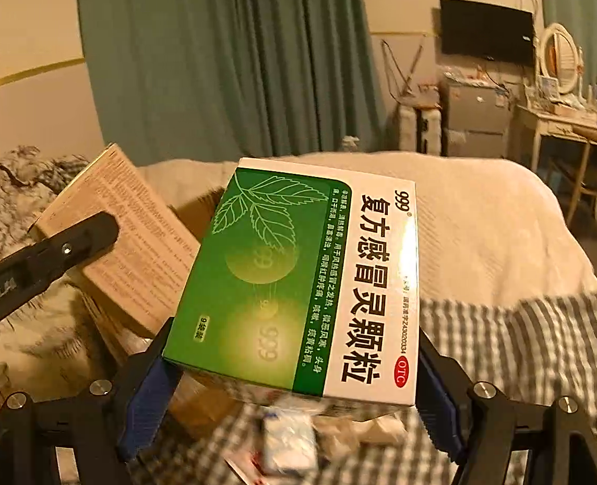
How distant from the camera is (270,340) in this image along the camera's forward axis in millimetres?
87

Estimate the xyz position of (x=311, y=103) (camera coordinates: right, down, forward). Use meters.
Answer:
(0.102, -1.080, 2.341)

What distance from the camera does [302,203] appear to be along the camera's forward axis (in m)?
0.12

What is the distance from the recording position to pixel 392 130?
2.21 meters

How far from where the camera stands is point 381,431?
0.885 ft

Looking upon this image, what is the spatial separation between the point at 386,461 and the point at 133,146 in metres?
1.38

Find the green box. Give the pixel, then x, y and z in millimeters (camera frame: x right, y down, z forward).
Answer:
(305, 284), at (2, 13, 97)

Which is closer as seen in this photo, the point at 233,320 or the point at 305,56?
the point at 233,320

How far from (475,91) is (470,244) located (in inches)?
67.96

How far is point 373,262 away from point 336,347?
0.103 ft

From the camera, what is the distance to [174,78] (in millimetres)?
1388

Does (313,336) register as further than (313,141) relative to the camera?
No

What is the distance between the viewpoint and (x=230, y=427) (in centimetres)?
31.0

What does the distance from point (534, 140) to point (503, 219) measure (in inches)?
66.18

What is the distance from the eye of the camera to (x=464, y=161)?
682 mm

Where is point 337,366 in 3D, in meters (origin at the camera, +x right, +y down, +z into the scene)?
(0.011, 0.034, 0.083)

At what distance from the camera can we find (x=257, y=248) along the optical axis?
10.4 cm

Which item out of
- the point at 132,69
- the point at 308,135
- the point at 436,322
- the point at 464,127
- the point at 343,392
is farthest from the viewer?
the point at 308,135
